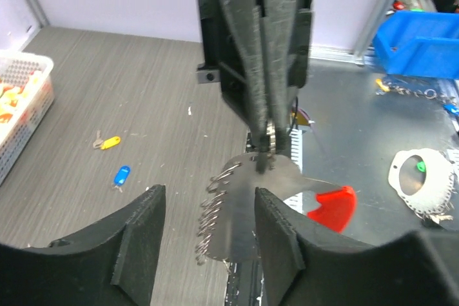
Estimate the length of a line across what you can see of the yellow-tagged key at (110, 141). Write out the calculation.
True size ~ 4.8 cm
Opposite edges: (100, 146), (120, 138)
Size in pixels = sqrt((120 - 100)**2 + (146 - 138)**2) = 22 px
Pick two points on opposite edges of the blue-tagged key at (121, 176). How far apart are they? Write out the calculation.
True size ~ 5.0 cm
Opposite edges: (116, 186), (127, 166)
Size in pixels = sqrt((127 - 116)**2 + (186 - 166)**2) = 23 px
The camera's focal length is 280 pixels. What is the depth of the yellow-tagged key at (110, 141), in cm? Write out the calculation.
Distance = focal length * true size / size in pixels = 280 * 4.8 / 22 = 61.1 cm
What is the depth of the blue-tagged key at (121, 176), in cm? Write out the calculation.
Distance = focal length * true size / size in pixels = 280 * 5.0 / 23 = 60.9 cm
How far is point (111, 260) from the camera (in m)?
0.070
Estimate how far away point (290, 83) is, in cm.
18.8
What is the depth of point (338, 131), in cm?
67.3
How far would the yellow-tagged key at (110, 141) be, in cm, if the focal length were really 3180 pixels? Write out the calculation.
Distance = focal length * true size / size in pixels = 3180 * 4.8 / 22 = 693.8 cm
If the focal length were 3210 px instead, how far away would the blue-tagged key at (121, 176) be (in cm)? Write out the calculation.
Distance = focal length * true size / size in pixels = 3210 * 5.0 / 23 = 697.8 cm
